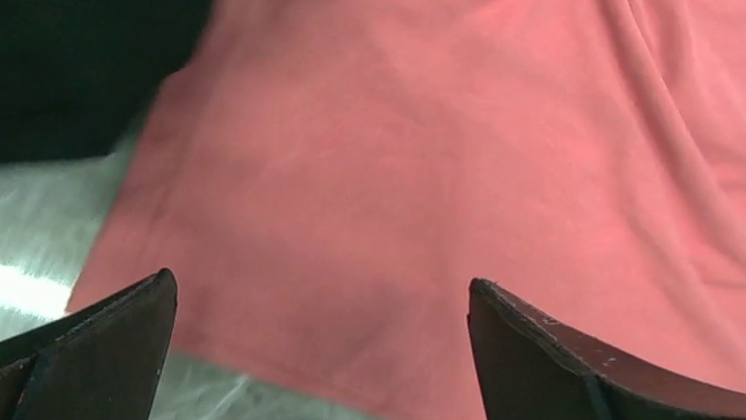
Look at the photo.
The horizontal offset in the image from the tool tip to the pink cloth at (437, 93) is 46 mm to the right.
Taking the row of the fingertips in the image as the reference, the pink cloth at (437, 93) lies above it.
